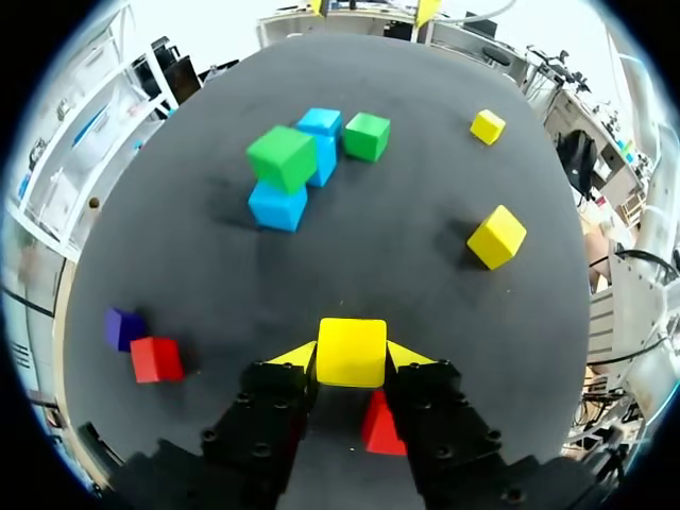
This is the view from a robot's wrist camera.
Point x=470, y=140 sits 20.4 cm from the camera.
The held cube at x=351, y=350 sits 8.9 cm from the camera.
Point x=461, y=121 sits 21.8 cm from the camera.
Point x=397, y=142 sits 19.4 cm from the camera.
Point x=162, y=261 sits 14.7 cm from the camera.
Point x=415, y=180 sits 17.7 cm from the camera.
